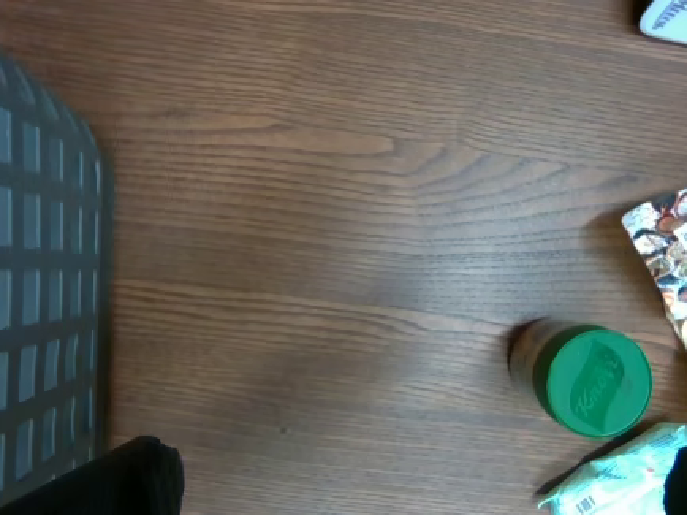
1. right of the claw: the dark grid basket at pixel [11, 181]? Return a boolean.
False
2. 70 millimeters forward along the gripper axis — would that still leave it short of the dark grid basket? Return a boolean.
True
3. Looking at this wrist-camera photo, should the end effector go up or down to be pointed right at the dark grid basket? Reply in plain English.
In the camera picture, the vertical way to aim at the dark grid basket is up.
